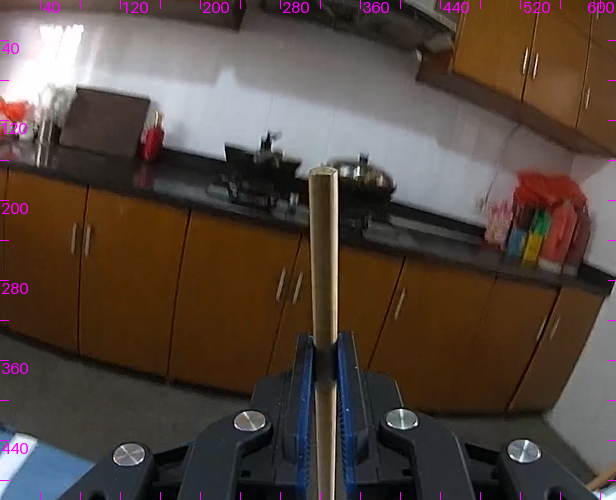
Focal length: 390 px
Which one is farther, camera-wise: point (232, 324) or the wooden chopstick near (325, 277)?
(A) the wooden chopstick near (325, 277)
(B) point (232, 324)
(B)
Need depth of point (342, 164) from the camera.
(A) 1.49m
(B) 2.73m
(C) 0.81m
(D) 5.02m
(A)
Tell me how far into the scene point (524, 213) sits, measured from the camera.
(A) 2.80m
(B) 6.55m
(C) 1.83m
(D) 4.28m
(C)
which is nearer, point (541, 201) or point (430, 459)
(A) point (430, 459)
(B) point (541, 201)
(A)
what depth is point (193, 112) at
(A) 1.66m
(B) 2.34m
(A)
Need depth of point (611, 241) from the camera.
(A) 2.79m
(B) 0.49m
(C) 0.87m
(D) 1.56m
(D)
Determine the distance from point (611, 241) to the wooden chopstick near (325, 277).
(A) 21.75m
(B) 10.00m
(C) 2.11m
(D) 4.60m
(C)
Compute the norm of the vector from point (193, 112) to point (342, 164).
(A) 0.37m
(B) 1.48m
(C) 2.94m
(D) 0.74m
(D)
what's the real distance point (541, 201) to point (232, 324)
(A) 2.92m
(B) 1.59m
(B)
